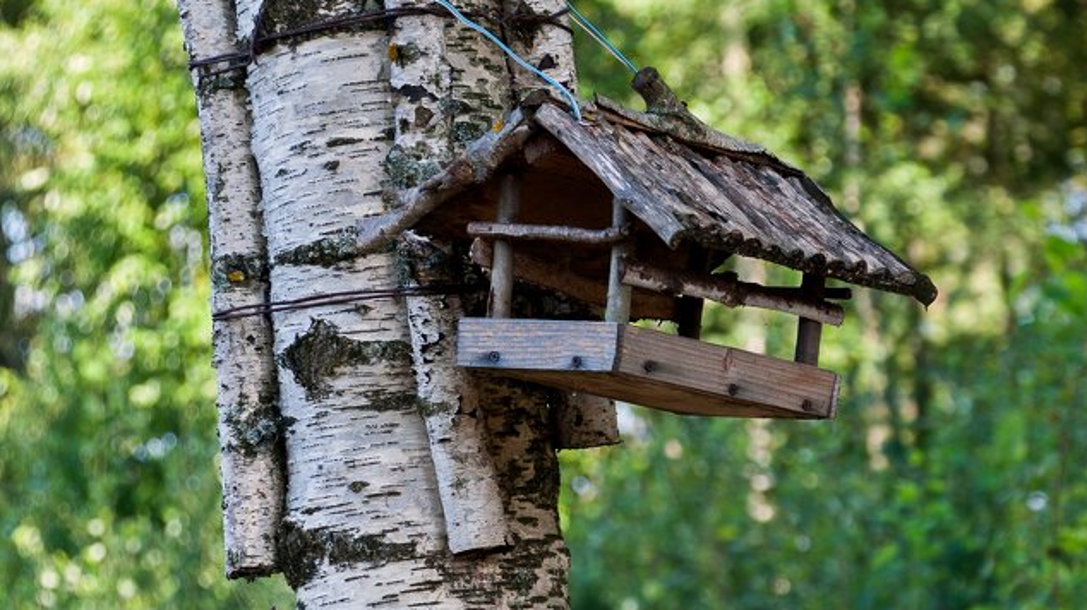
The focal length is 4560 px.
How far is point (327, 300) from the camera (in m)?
4.820
